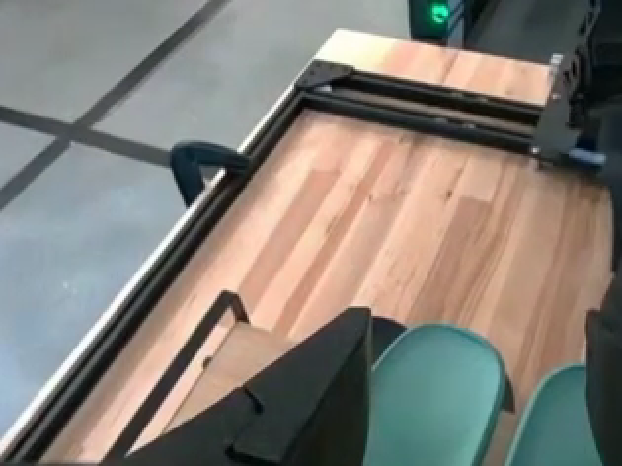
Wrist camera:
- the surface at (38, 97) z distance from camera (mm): 2662
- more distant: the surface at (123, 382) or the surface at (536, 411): surface at (123, 382)
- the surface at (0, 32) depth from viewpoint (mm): 3042
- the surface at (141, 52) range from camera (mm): 2808
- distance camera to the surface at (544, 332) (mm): 587
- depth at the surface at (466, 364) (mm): 382
